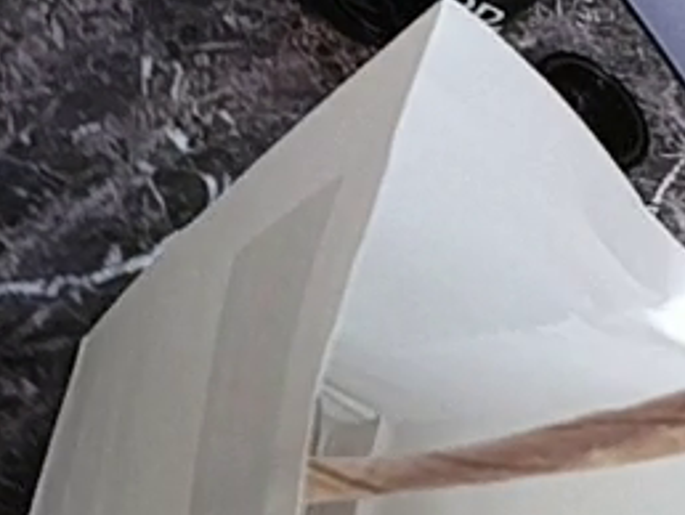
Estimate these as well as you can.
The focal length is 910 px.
Q: How much farther off is the spot at (651, 70) than the spot at (75, 70)? I need it in millimeters. Use a full sentence.
A: From the camera, the spot at (651, 70) is more distant than the spot at (75, 70) by 203 mm.
Q: depth from camera for the spot at (30, 362)
I need it in millimeters. Use a full sentence.
A: From where the picture was taken, the spot at (30, 362) is about 377 mm away.
Q: What's the depth to the spot at (27, 192)? I need it in millimeters. Use a full sentence.
A: The spot at (27, 192) has a depth from the camera of 407 mm.
Q: Distance from the spot at (59, 232) to the spot at (75, 70)? I need it in millimeters. Use a full sentence.
A: In the real scene, the spot at (75, 70) and the spot at (59, 232) are separated by 91 mm, point to point.
Q: At what distance from the camera does the spot at (59, 232) appear? I need it in millimeters. Use a full sentence.
A: The estimated depth of the spot at (59, 232) from the camera is 407 mm.
Q: Tell me if the spot at (78, 70) is beyond 600 mm from the camera.
A: no
Q: Need depth of the spot at (99, 75) from the camera. I need it in millimeters. Use a full sentence.
A: Along the camera's viewing axis, the spot at (99, 75) is 447 mm out.
